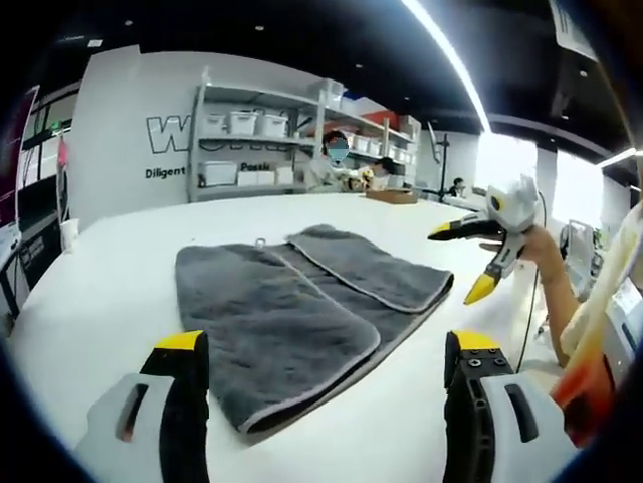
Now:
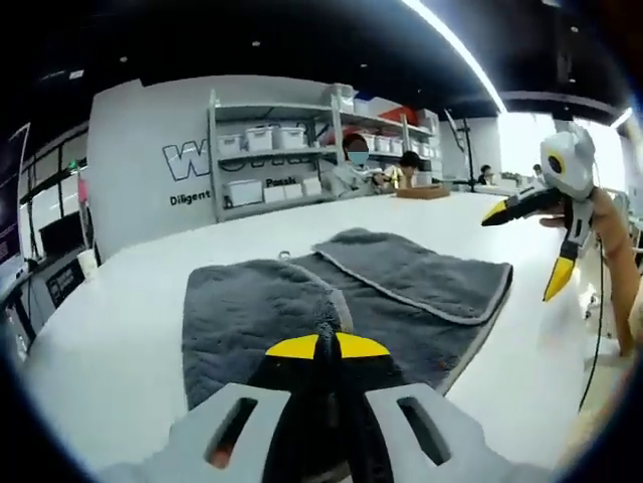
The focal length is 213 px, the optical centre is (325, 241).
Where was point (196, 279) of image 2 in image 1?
[183, 257]
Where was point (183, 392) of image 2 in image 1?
hidden
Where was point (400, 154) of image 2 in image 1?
[376, 155]
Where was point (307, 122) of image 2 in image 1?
[291, 111]
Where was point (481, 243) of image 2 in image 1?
[434, 251]
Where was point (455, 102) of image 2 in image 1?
[441, 114]
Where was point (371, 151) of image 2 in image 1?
[349, 149]
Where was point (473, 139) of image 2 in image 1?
[451, 152]
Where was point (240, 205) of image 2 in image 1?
[213, 185]
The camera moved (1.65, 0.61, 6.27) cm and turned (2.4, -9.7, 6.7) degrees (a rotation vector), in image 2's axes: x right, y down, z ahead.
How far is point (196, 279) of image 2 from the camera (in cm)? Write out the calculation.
Match in image 1: (183, 257)
Lens distortion: too large to triangulate
Depth: about 28.3 cm
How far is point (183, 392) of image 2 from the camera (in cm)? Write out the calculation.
Match in image 1: hidden, so can't triangulate
Depth: about 11.3 cm
